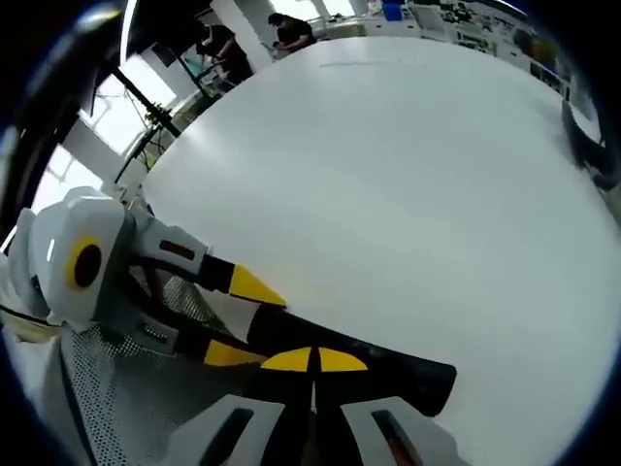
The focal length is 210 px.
what is distance of point x=385, y=349 to the camera
Answer in mm.
Answer:
105 mm
Tell me how far it is between point x=255, y=159 and point x=385, y=349. Answer in mm.
Answer:
272 mm
Compare the depth of point x=167, y=143 and the open table seen at x=408, y=175. Which is farther?
Answer:
point x=167, y=143
What's the camera's distance to point x=412, y=268? Answer in mm.
Answer:
135 mm
How far off is the open table seen at x=408, y=175 from point x=302, y=147? Answer in mm.
Answer:
137 mm
I'd like the distance from the camera to point x=303, y=244. Answer in mm.
Answer:
176 mm
